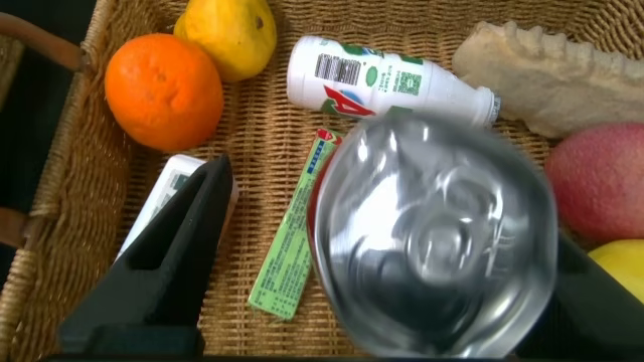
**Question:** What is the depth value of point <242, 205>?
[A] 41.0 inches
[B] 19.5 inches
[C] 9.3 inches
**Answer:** C

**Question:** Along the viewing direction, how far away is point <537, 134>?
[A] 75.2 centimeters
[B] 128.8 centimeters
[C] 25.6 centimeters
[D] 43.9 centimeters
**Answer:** C

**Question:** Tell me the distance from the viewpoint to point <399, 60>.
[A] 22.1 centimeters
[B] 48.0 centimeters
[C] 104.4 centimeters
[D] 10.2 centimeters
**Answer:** A

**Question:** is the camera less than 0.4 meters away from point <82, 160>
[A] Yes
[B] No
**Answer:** A

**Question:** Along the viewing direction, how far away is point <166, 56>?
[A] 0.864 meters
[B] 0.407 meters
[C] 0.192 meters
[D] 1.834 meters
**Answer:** C

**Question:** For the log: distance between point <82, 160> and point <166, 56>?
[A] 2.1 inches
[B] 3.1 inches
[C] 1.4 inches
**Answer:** B

